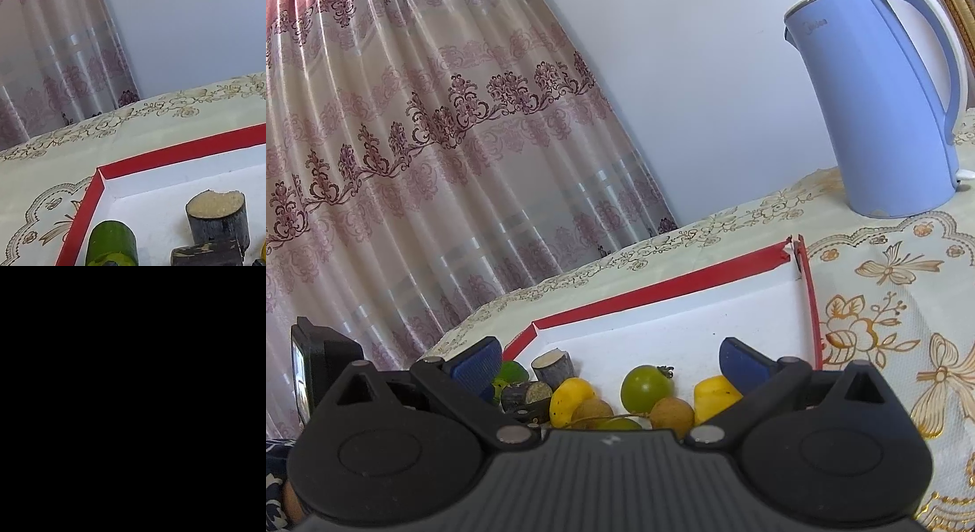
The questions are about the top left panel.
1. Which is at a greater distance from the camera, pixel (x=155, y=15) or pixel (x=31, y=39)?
It's pixel (x=155, y=15).
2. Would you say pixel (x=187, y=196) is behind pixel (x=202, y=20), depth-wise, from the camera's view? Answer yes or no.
no
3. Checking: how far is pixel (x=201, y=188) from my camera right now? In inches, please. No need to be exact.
I'd say 10 in.
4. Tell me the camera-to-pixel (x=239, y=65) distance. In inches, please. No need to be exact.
Around 42 in.
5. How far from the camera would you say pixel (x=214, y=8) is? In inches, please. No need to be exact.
40 in, roughly.
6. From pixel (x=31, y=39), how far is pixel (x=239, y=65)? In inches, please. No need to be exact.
It's about 29 in.
